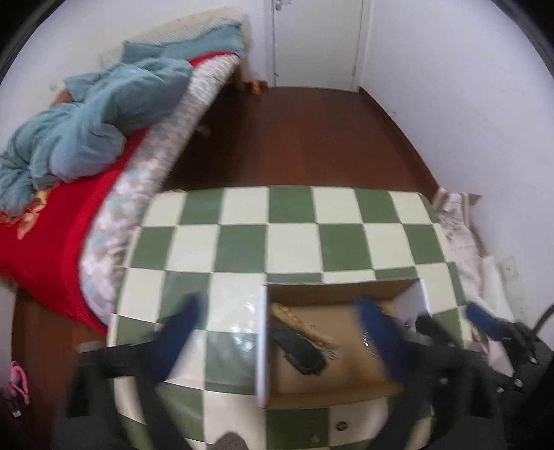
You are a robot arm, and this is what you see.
the surface at (318, 219) z-depth (inches): 13
the surface at (417, 201) vs the surface at (127, 333) farther: surface at (417, 201)
range to the surface at (313, 101) (inches): 62
additional distance the surface at (181, 206) beyond the surface at (259, 255) (inches): 2
3D distance between the surface at (313, 101) and the surface at (318, 219) (inches): 67
the surface at (150, 177) depth (from camera) (inches): 17
